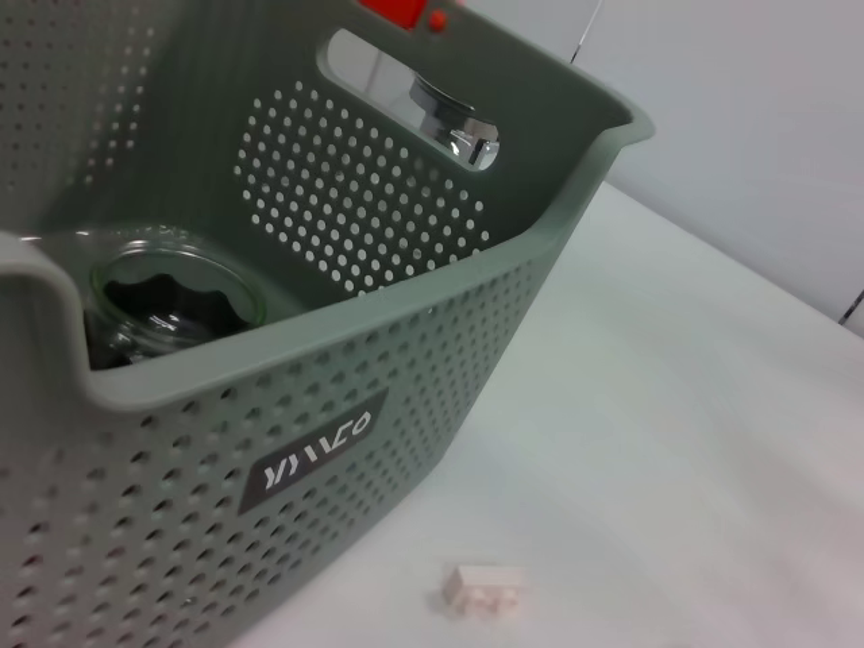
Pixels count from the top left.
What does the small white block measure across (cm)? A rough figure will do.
~2 cm
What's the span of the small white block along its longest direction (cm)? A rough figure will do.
~3 cm
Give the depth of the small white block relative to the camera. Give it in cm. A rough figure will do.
~34 cm
